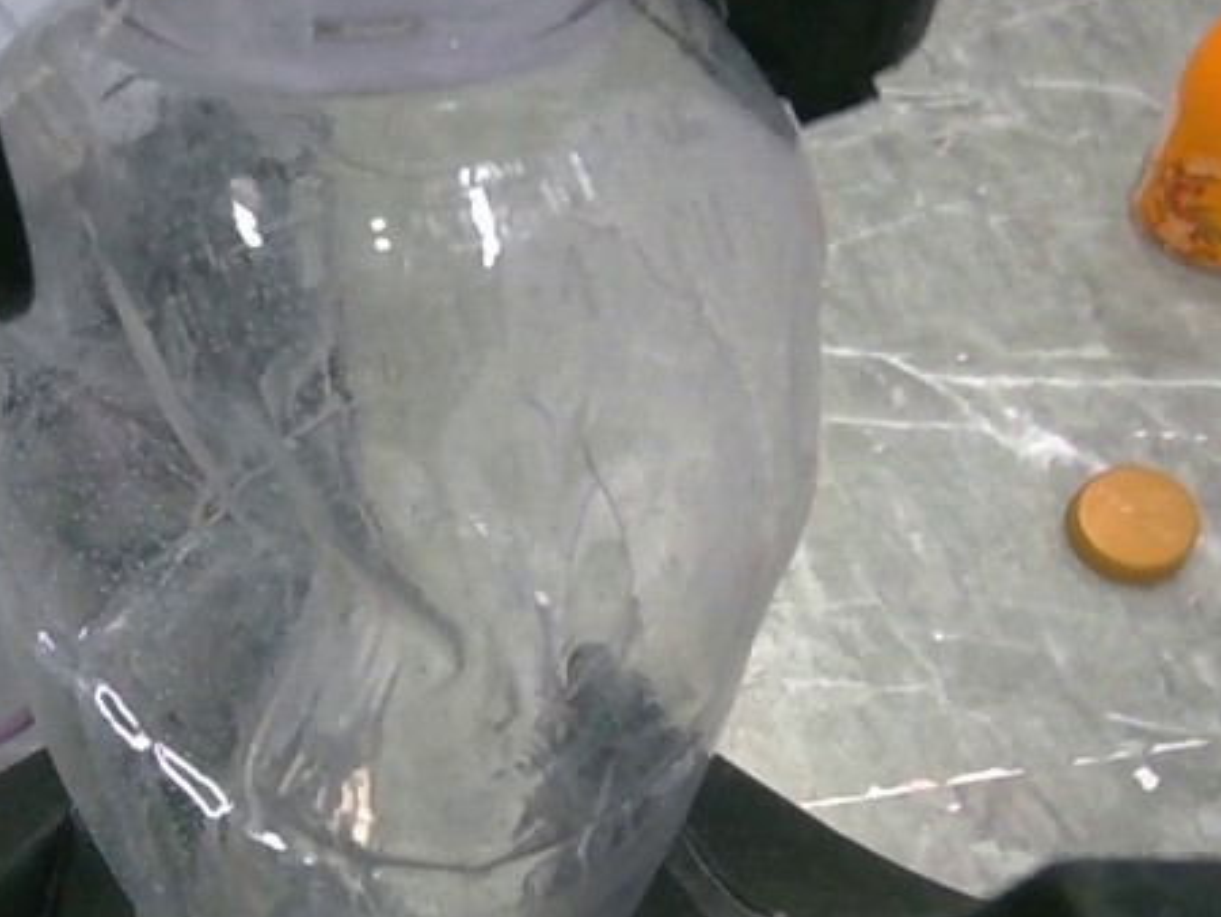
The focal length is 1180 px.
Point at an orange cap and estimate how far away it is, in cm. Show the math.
Pixel: (1132, 524)
Endpoints: (1088, 479), (1178, 569)
Span in the image = √((1178 − 1088)² + (569 − 479)²) = 127 px
Real span ≈ 4.1 cm
Depth = focal length × real span ÷ span in the image = 1180 × 4.1 ÷ 127 = 38.1 cm
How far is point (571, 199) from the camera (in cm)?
7.7
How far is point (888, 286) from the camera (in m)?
0.469
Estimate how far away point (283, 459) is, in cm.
7.5
